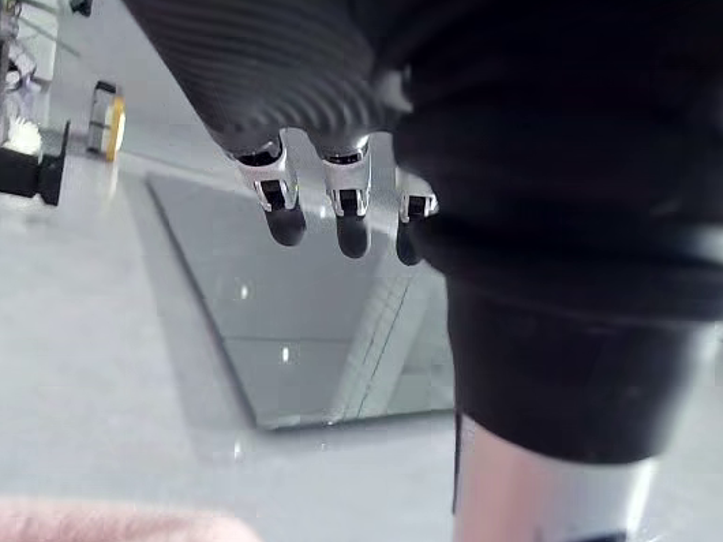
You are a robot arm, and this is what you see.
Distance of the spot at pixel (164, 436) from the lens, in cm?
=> 26.2 cm
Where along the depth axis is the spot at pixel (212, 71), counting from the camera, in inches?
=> 3.0 in
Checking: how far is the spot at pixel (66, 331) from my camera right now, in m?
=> 0.338 m
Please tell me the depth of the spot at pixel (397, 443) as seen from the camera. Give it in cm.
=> 30.4 cm
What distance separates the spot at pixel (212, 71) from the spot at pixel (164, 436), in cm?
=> 25.0 cm
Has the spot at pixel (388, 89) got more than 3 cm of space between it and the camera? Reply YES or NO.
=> YES
